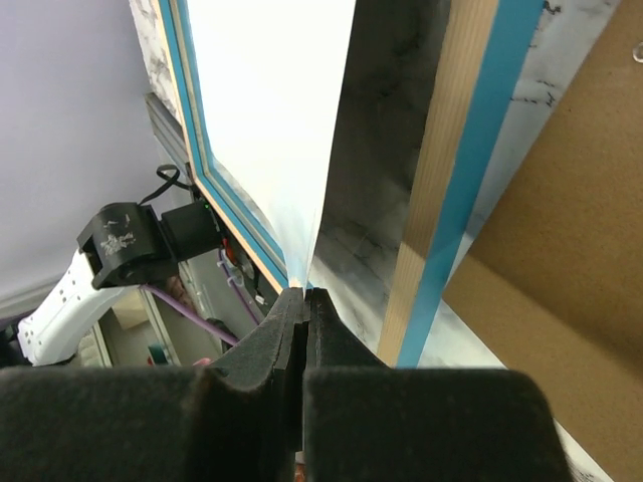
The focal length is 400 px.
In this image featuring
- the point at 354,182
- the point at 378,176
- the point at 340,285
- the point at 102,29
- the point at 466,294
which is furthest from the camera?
the point at 102,29

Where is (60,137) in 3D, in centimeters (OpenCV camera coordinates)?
(-40.1, -16.1, 59.3)

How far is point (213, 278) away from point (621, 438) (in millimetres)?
647

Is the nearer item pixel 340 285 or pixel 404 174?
pixel 404 174

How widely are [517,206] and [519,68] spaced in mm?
42

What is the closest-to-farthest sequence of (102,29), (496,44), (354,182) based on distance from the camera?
(496,44), (354,182), (102,29)

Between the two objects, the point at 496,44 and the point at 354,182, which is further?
the point at 354,182

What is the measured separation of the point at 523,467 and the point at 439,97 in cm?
11.3

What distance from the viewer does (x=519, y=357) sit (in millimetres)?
153

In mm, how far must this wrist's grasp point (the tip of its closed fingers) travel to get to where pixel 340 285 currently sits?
129

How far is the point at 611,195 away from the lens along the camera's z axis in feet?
0.34

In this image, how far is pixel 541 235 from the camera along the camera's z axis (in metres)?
0.13

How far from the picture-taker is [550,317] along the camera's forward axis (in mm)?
135

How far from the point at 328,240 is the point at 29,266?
2.203 feet

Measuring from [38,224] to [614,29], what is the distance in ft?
2.57

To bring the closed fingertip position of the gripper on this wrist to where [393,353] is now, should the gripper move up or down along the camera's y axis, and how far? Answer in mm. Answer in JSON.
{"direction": "down", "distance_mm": 38}

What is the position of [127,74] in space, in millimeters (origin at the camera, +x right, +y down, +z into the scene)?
(-298, -254, 589)

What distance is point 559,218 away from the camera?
0.12m

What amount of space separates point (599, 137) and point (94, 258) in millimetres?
451

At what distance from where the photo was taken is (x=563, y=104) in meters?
0.11

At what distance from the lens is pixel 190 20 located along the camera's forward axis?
329mm

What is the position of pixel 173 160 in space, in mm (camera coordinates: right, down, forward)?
(-233, -128, 606)

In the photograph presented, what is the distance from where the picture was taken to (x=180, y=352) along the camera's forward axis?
226.7cm

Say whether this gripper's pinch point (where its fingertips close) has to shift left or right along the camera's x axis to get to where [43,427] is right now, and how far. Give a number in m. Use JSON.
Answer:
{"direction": "left", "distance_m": 0.016}

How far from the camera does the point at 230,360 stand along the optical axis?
0.08m

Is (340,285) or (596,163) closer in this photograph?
(596,163)

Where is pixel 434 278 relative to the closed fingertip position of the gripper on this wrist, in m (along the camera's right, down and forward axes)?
(0.054, -0.004, 0.021)
